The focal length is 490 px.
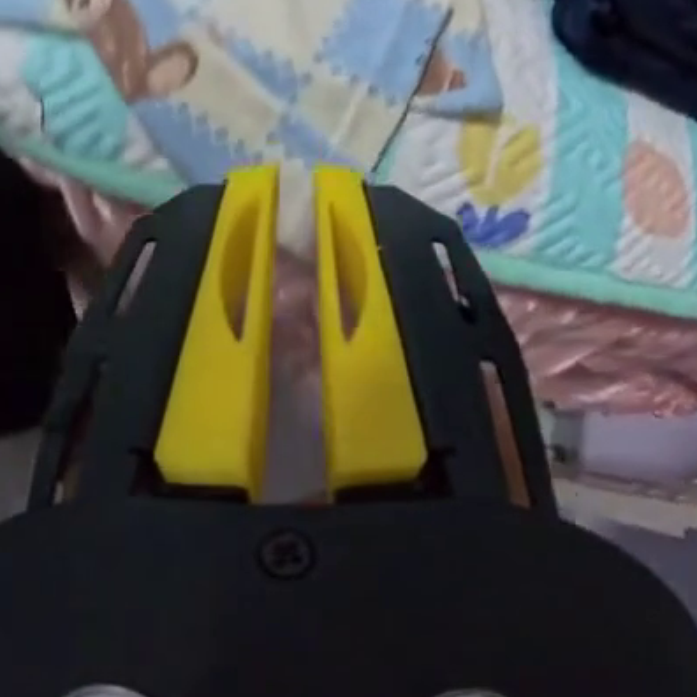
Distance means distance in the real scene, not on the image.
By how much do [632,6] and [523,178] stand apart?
18.3cm

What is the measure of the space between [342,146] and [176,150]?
3.42 inches

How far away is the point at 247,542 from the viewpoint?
0.06 m

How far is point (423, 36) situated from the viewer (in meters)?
0.24

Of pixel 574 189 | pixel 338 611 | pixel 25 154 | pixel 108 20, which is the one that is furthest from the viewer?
pixel 574 189

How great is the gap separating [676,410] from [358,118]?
76.0 cm

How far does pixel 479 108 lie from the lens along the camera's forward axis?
0.25 m

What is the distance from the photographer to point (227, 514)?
2.28 inches

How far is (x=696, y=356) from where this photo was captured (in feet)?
1.54

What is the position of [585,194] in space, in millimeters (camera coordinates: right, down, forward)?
(153, -88, 288)

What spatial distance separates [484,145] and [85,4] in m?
0.24

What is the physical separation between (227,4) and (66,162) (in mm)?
127

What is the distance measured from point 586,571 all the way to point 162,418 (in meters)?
0.06

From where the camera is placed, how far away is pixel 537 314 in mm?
340

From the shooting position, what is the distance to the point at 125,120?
0.22 meters

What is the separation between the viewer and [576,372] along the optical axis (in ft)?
1.87

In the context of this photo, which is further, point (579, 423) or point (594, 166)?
point (579, 423)

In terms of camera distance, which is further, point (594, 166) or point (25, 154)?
point (594, 166)

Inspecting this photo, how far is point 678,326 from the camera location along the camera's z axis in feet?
1.19

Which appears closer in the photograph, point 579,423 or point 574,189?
point 574,189

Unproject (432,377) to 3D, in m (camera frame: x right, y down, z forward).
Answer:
(0.013, 0.005, 0.078)

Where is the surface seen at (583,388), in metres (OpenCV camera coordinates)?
(0.309, 0.068, 0.641)

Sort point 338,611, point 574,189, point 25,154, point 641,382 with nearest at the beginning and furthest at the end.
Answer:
point 338,611 → point 25,154 → point 574,189 → point 641,382
